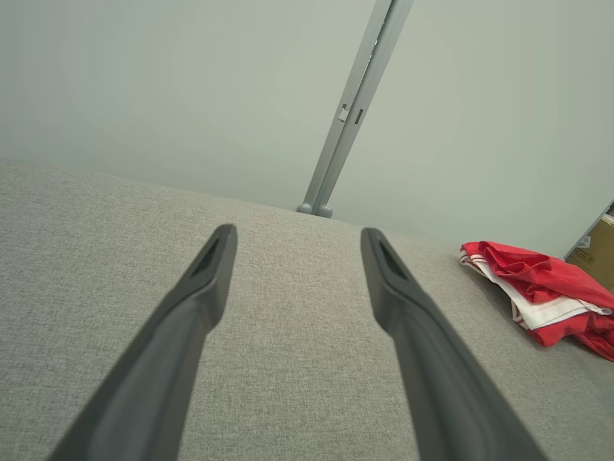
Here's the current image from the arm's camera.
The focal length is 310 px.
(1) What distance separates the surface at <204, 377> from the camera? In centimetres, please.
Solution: ~20.8 cm.
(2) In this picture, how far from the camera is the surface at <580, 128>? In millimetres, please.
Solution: ~796 mm.
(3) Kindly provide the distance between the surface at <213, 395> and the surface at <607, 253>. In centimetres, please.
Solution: ~125.9 cm.
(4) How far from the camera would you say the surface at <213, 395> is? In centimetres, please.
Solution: ~20.1 cm.
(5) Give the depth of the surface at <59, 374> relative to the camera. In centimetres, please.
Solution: ~17.6 cm.
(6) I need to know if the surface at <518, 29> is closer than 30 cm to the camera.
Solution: No.
